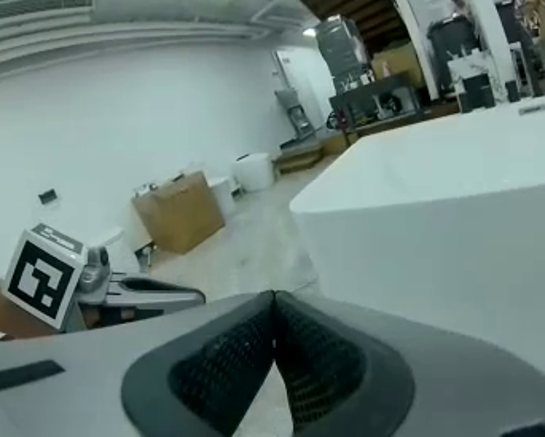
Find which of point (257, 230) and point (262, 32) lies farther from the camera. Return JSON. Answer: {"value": "point (262, 32)"}
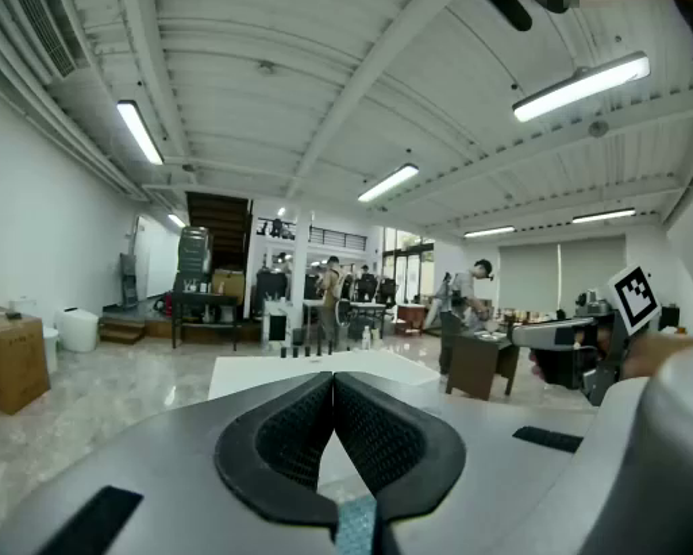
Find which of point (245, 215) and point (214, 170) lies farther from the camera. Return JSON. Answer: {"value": "point (245, 215)"}
